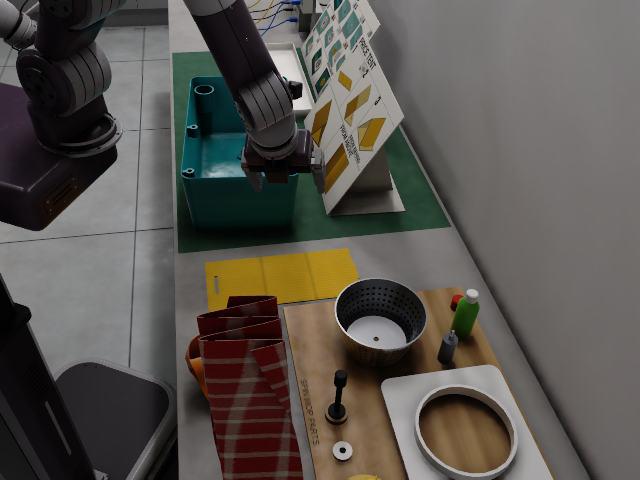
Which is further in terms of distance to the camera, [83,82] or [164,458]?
[164,458]

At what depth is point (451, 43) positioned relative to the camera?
53.37 inches

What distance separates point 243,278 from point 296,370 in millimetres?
260

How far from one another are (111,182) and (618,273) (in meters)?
2.41

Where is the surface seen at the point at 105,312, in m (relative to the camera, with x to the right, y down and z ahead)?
(-0.799, 0.270, 2.227)

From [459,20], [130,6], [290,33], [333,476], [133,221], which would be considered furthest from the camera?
[130,6]

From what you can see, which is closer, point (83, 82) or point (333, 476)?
point (83, 82)

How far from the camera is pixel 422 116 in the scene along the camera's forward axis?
1.58m

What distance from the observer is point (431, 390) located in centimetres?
105.1

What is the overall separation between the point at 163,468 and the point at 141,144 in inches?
71.41

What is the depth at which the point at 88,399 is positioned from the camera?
66.16 inches

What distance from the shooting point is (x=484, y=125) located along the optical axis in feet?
4.05

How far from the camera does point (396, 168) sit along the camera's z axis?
1.58 meters

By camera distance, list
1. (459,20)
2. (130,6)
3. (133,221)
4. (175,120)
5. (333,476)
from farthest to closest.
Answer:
(130,6)
(133,221)
(175,120)
(459,20)
(333,476)

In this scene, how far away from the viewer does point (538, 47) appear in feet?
3.32

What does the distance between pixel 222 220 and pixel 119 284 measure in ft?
3.85

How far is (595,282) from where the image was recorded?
920 mm

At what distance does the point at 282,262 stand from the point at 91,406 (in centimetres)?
78.2

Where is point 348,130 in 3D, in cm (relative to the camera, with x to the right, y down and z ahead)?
(7.0, -26.8, 146.4)

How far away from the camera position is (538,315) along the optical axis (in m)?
1.10

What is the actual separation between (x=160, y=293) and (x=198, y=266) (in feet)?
3.59

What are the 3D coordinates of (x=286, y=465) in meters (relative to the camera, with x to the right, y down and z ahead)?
(-0.044, 0.293, 0.778)

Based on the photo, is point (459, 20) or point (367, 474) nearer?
point (367, 474)
